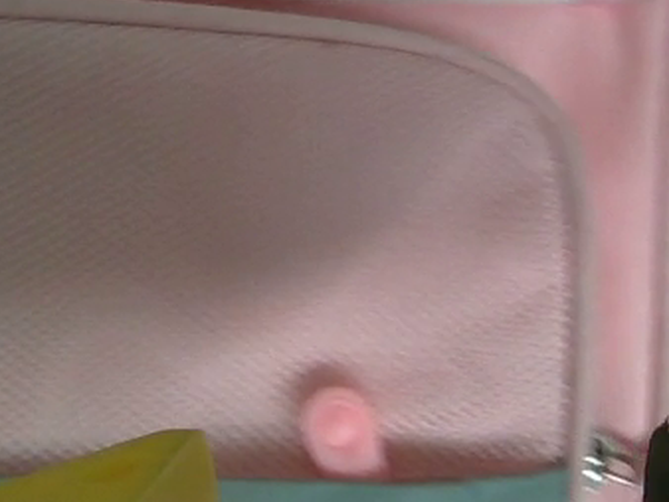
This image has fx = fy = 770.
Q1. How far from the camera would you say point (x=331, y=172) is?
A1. 14.4 cm.

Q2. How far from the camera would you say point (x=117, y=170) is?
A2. 14.4 cm.

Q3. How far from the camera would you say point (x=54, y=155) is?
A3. 14.3 cm.

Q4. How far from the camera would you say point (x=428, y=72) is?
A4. 14.5 cm.

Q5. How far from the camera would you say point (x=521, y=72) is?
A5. 15.1 cm.

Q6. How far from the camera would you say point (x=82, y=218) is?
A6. 14.5 cm.

